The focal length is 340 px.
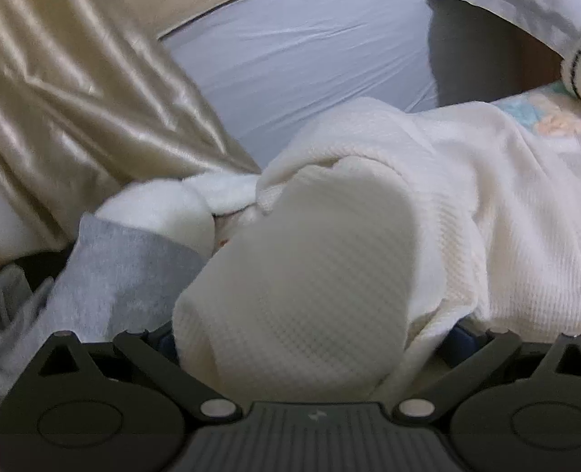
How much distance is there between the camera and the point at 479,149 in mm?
167

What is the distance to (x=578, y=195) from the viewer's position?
0.132 metres

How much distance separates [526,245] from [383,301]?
0.271ft

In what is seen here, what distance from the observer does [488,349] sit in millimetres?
77

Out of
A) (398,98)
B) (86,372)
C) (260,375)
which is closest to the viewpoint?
(86,372)

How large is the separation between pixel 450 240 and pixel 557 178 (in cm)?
9.7

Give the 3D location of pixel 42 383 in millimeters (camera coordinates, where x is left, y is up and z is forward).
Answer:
(61, -34, 59)

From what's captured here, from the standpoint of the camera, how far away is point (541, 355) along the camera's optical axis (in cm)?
7.2

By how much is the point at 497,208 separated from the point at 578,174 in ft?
0.254

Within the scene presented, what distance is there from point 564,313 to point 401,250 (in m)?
0.082

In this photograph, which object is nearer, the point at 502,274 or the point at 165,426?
the point at 165,426

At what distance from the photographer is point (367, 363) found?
0.307 ft

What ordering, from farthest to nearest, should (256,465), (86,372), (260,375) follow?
1. (260,375)
2. (86,372)
3. (256,465)

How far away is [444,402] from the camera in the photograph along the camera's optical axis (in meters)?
0.060

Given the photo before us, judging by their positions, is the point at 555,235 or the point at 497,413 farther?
the point at 555,235

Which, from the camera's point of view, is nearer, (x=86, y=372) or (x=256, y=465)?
(x=256, y=465)

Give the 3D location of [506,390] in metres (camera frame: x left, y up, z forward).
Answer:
(-0.047, -0.034, 0.057)

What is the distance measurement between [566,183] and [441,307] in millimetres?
116

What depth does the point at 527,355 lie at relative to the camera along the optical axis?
7.4 centimetres

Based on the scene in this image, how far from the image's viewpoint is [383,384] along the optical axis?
0.098 meters

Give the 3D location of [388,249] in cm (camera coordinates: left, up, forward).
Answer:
(-3.0, -0.4, 10.1)

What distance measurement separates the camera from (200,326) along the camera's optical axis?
0.100 m

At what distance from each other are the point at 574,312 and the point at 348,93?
0.605 meters
